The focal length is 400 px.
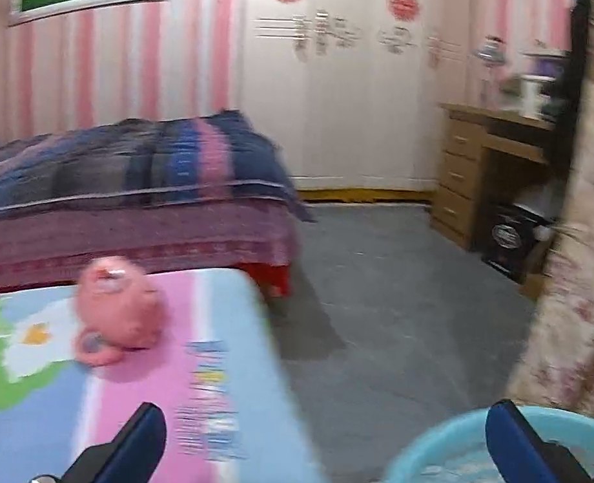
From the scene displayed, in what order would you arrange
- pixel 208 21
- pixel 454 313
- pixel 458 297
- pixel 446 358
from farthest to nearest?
pixel 208 21
pixel 458 297
pixel 454 313
pixel 446 358

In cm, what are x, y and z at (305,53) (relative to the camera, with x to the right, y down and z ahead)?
(3.4, -115.8, 226.4)

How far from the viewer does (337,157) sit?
8.346ft

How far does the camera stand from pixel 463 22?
2.356 m

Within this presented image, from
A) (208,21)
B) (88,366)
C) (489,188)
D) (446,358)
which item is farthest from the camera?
(208,21)

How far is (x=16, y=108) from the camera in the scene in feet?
7.989

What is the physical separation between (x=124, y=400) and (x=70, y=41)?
3.111 meters

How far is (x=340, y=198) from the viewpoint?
2.630 metres

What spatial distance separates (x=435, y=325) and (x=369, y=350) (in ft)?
0.943

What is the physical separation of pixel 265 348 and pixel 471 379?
0.887 m

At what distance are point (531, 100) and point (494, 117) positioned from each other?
35.7cm

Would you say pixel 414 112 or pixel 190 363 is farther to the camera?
pixel 414 112

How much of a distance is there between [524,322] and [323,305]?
2.518ft

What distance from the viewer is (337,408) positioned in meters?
0.926

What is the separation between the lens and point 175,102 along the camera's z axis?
276.5 centimetres

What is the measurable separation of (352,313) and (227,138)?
0.761 m

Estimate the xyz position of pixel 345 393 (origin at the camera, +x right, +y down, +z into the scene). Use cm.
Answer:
(12.4, 39.4, 98.0)

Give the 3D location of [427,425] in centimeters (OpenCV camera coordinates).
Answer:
(31.8, 44.5, 85.9)

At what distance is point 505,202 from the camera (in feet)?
5.956

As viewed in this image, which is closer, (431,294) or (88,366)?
(88,366)

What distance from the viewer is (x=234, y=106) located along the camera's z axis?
2.867 metres

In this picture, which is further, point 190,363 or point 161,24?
point 161,24

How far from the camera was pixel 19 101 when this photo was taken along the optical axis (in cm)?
242.2
